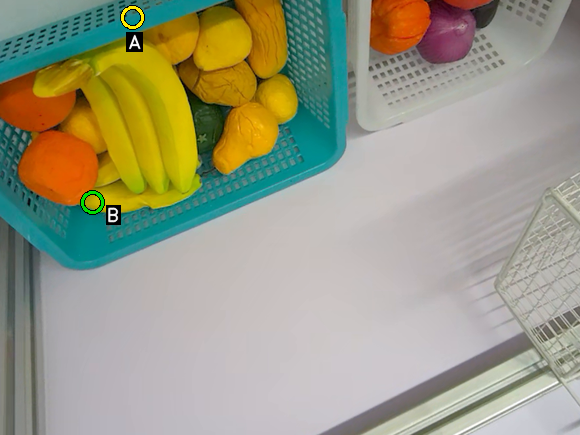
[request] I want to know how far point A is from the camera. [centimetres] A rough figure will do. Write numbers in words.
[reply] Thirty-one centimetres.
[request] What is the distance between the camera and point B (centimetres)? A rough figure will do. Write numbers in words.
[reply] Forty-nine centimetres.
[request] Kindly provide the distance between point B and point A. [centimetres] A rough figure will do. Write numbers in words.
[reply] Twenty-four centimetres.
